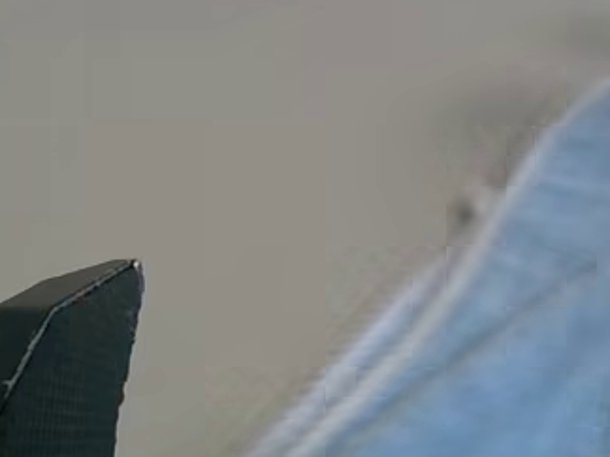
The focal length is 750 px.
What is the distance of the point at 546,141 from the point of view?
34.7 centimetres

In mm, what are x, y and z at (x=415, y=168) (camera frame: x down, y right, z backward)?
(-27, 50, -331)

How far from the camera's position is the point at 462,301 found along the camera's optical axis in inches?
9.63

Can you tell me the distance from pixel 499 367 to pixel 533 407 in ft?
0.052

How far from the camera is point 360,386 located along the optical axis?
21.5 cm

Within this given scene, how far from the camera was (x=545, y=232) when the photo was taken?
0.925ft

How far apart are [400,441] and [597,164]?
0.630 feet

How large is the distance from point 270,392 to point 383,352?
3.6 cm

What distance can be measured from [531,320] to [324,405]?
76mm

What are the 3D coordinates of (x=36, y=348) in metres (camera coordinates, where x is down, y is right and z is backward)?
(0.011, -0.025, -0.071)

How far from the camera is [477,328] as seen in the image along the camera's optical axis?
0.234m

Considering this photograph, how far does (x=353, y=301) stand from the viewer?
0.255 m

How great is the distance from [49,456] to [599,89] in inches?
15.32

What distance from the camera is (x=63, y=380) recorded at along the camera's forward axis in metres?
0.077

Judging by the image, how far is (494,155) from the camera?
0.346 metres

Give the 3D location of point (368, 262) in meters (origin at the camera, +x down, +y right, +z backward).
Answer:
(0.013, 0.023, -0.274)

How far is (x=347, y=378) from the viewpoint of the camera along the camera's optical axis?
0.218m

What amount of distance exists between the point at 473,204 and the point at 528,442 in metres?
0.129
